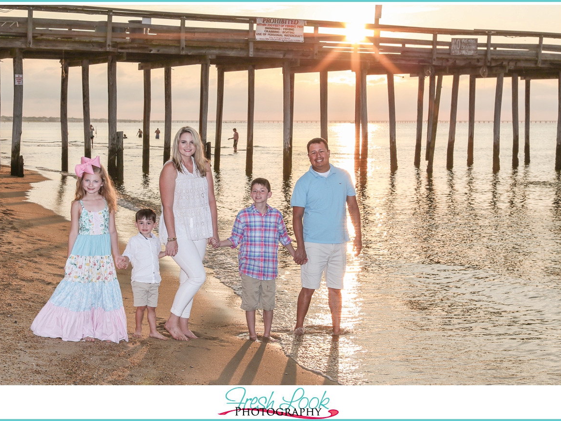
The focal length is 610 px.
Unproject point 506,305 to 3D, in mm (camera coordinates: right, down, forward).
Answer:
(2558, 1079, 6951)

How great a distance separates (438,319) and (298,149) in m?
47.3

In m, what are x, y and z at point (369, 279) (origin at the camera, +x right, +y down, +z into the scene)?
(1.15, 0.88, 7.89)

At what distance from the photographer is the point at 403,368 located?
485 centimetres

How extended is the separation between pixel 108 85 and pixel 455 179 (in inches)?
525

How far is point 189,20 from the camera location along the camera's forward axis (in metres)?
15.9

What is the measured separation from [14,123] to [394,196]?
10569 mm

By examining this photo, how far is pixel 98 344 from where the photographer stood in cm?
435

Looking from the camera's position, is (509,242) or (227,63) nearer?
(509,242)

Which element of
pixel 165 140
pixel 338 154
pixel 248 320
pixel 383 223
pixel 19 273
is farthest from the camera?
pixel 338 154

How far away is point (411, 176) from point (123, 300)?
1982 cm

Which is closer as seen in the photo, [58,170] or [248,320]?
[248,320]

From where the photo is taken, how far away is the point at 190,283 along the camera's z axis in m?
4.61

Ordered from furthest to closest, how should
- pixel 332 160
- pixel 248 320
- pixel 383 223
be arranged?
pixel 332 160 > pixel 383 223 > pixel 248 320

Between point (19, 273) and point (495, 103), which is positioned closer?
point (19, 273)

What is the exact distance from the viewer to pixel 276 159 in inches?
1449

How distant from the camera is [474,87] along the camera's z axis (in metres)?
22.6

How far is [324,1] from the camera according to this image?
6.30 metres

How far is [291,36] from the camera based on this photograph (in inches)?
668

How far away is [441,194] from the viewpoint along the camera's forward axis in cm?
1845

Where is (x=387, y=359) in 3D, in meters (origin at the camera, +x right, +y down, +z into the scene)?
(0.88, 1.22, 5.01)

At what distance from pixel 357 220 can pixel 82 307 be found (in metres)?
2.27

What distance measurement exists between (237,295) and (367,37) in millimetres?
13651
